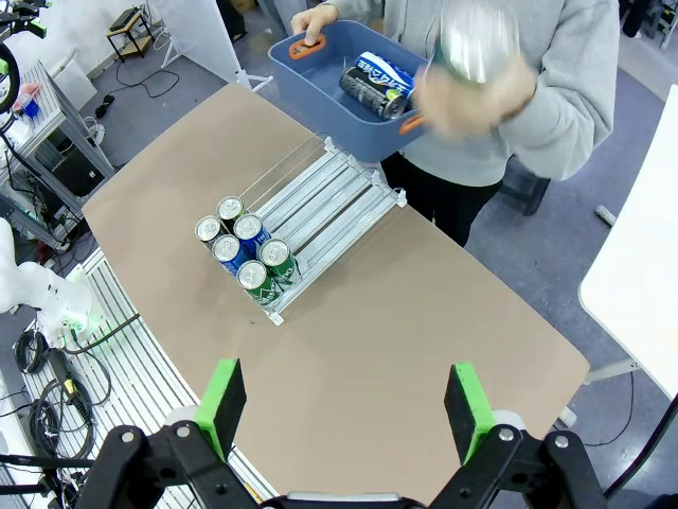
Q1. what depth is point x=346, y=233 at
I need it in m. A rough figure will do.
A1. about 0.8 m

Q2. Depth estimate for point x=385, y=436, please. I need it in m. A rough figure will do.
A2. about 0.6 m

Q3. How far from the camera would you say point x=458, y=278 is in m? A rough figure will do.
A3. about 0.7 m

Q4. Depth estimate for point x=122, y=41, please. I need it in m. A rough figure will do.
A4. about 2.5 m

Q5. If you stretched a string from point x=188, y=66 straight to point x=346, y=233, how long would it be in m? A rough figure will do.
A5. about 2.4 m

